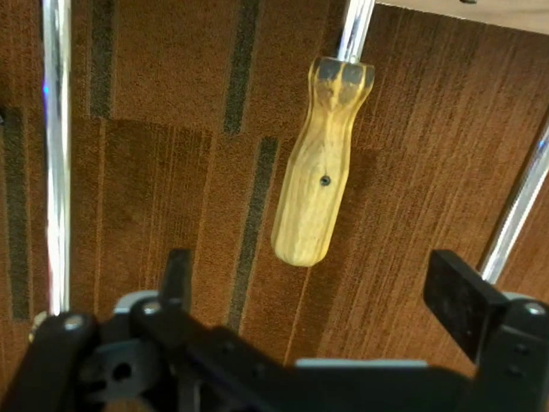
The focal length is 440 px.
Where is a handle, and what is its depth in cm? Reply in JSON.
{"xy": [339, 79], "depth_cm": 22.1}
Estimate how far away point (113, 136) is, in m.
1.065
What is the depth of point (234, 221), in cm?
121.3
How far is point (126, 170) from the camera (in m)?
1.103
